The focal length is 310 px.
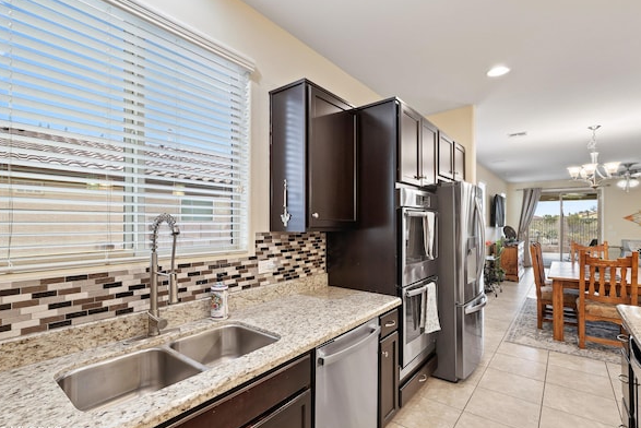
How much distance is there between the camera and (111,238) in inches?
53.3

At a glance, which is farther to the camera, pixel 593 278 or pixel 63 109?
pixel 593 278

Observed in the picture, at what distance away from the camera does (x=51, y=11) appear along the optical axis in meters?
1.21

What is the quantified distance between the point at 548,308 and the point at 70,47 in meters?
6.02

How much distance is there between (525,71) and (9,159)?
11.4 ft

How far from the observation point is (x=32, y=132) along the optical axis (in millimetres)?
1151

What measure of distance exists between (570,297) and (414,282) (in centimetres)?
283

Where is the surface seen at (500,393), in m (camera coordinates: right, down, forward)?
(1.43, 1.43, 2.44)

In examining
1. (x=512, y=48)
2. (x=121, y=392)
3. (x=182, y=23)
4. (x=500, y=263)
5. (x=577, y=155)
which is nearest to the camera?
(x=121, y=392)

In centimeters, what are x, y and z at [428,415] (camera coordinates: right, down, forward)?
(76, 142, 215)

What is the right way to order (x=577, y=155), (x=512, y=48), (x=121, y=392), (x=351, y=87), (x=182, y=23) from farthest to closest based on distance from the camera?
(x=577, y=155)
(x=351, y=87)
(x=512, y=48)
(x=182, y=23)
(x=121, y=392)

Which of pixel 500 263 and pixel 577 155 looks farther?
pixel 500 263

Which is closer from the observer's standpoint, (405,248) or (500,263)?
(405,248)

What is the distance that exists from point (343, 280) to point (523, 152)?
16.9 ft

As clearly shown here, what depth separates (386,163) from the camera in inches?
85.5

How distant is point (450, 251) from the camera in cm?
257

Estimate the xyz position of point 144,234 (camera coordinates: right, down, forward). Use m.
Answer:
(-0.83, 0.10, 1.44)

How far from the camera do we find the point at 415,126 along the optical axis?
240cm

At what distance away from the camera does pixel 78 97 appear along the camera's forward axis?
1.27 meters

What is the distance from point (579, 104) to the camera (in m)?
3.45

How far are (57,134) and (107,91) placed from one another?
0.95ft

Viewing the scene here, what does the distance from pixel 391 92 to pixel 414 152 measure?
3.71 ft

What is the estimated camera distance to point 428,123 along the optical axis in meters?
2.63
